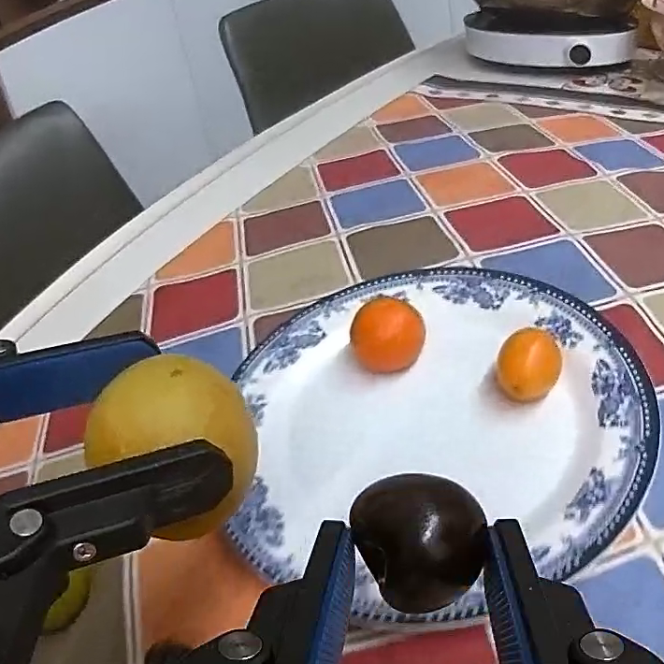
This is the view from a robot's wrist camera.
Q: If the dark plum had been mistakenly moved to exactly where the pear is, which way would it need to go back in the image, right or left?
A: right
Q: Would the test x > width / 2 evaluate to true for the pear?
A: no
